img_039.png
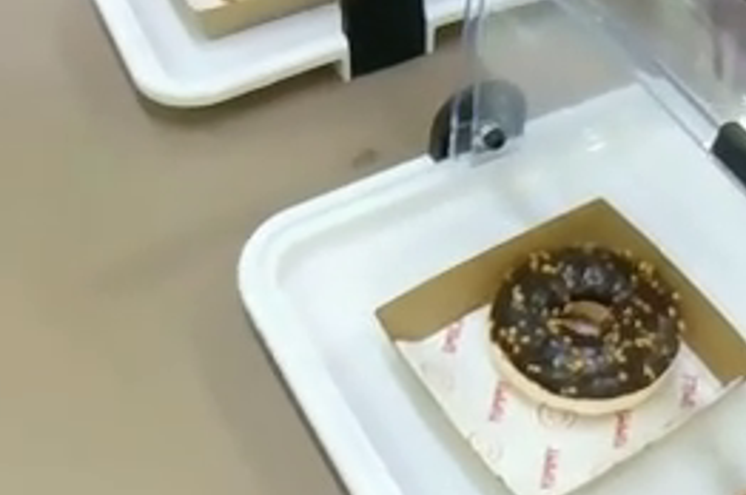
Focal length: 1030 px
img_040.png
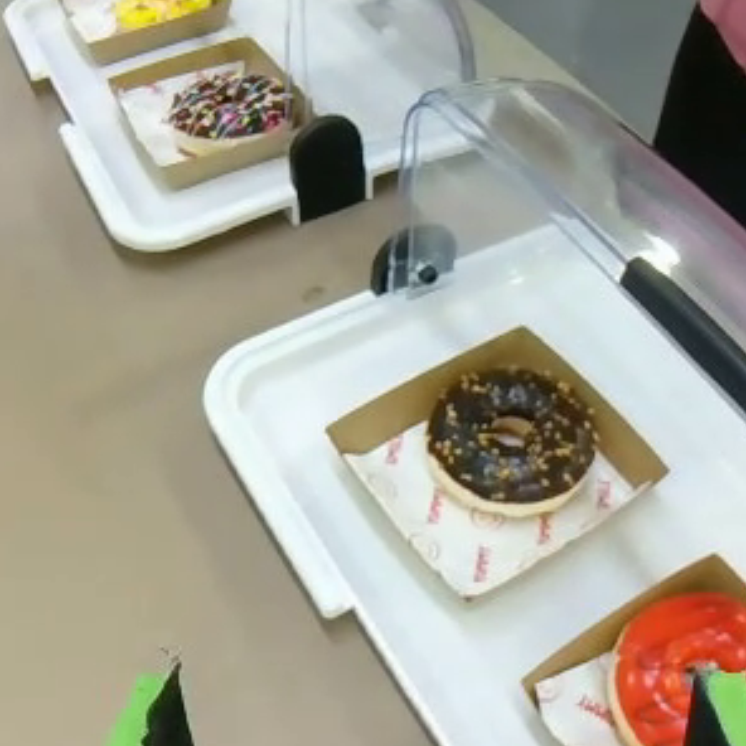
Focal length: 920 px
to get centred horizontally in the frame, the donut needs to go left.
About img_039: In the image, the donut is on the right.
